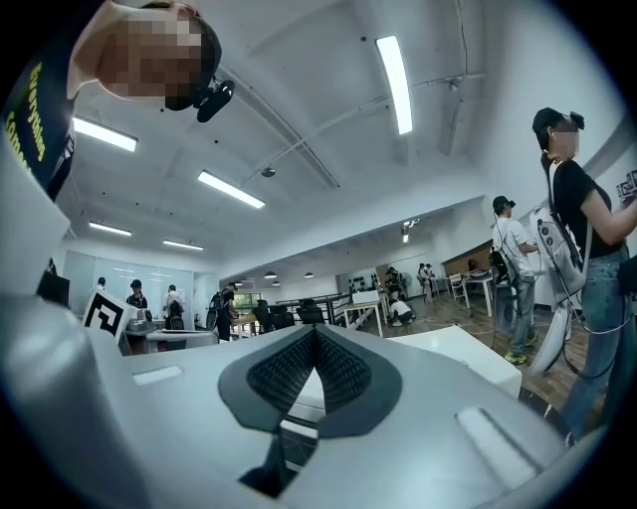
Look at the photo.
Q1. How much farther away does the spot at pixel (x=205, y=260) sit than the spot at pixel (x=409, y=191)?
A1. around 2.28 m

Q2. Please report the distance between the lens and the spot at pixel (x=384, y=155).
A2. around 2.54 m

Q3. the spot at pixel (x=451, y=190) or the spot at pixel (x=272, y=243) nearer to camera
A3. the spot at pixel (x=451, y=190)

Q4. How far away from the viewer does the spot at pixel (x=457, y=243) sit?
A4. around 3.65 m

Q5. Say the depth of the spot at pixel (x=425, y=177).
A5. around 2.34 m

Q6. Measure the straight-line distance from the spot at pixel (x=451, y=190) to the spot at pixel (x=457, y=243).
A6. around 2.64 m

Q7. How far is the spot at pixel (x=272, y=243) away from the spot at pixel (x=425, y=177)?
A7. around 3.90 m

